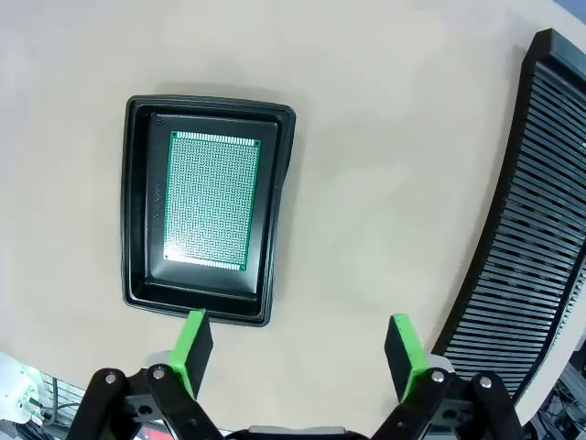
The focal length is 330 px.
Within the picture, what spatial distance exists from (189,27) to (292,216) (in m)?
0.196

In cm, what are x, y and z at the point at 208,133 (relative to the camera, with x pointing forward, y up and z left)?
(26.6, 8.2, 7.3)

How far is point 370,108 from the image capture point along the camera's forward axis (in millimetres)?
261

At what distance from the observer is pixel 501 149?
0.881ft

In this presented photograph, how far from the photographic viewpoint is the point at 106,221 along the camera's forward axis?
287 millimetres

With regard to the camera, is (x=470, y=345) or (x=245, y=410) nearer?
(x=470, y=345)

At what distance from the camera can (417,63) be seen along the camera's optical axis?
0.249 m

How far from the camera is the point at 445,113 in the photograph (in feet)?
0.855

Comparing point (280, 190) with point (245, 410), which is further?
point (245, 410)

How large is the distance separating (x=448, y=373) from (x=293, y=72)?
24.6 cm

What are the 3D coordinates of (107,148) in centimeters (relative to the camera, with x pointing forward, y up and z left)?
(26.8, 7.6, 17.5)

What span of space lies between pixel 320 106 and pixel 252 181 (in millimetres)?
86

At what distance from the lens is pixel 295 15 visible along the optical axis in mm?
238

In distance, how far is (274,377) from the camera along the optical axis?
33.5 cm

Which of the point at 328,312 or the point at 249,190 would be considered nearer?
the point at 249,190

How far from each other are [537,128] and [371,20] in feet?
0.613

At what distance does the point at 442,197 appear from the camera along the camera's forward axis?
28.2cm

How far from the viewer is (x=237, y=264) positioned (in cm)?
29.7

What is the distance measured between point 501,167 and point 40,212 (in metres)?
0.484

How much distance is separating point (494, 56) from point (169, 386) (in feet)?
1.160

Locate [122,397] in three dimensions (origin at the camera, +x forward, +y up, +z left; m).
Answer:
(0.083, -0.053, 0.054)
